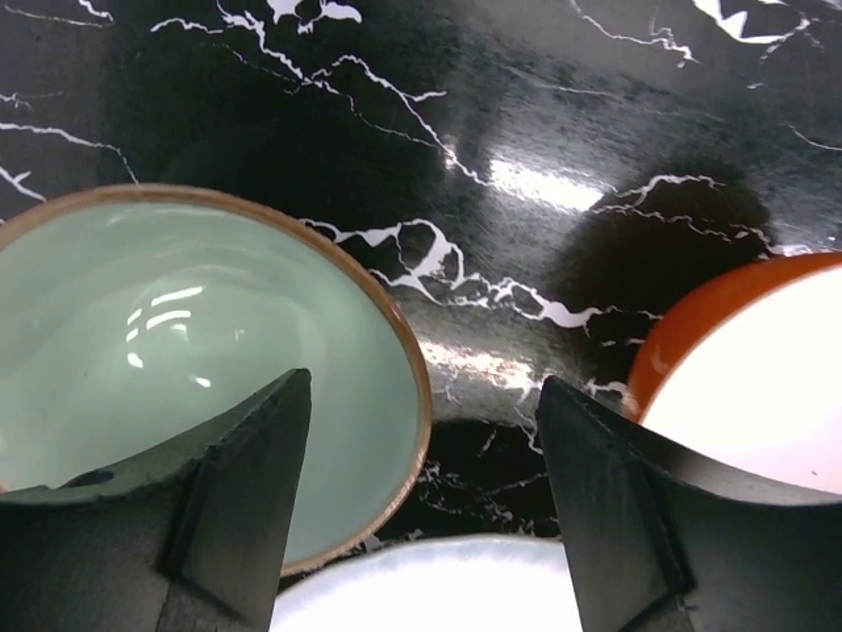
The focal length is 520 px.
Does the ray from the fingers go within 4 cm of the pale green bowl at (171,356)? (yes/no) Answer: No
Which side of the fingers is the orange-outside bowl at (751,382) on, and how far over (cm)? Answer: 13.0 right
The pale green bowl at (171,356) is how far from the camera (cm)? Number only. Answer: 16.6
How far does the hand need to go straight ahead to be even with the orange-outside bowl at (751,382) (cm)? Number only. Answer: 2.9
